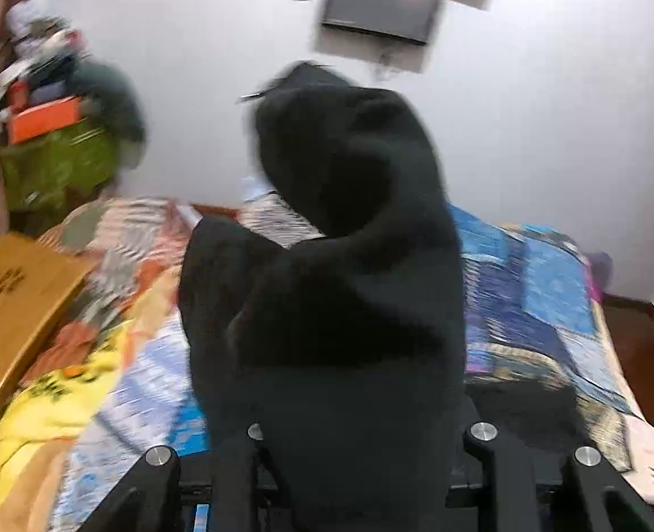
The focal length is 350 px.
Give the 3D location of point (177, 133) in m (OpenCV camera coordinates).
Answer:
(-0.637, -0.546, 1.286)

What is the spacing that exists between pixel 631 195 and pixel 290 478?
190.6 centimetres

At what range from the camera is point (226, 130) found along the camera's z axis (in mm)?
1275

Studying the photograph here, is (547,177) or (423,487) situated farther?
(547,177)

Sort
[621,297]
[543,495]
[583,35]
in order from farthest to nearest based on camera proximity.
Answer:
[621,297] > [583,35] > [543,495]

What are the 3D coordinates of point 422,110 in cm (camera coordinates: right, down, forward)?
(33.9, -58.2, 117.5)

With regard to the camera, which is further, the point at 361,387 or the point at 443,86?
the point at 443,86

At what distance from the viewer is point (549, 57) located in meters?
0.97

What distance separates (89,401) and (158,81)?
4.383 ft

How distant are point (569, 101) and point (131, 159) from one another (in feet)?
6.18

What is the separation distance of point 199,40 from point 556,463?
1.48 m

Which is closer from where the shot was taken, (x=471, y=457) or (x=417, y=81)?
(x=471, y=457)

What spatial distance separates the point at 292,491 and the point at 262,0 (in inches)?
55.00

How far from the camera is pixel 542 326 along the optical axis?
0.50 meters

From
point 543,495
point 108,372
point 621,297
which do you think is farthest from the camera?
point 621,297

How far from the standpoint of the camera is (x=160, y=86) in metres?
1.18

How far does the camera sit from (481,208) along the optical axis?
1.36 metres

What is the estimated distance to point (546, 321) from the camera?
517mm

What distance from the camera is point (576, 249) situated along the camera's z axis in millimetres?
649

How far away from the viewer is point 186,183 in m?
1.41

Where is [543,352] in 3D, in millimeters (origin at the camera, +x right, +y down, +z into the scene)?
(257, 103, 349)

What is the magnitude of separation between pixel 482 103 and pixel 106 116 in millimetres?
1463

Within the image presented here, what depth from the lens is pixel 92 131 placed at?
107.0 cm
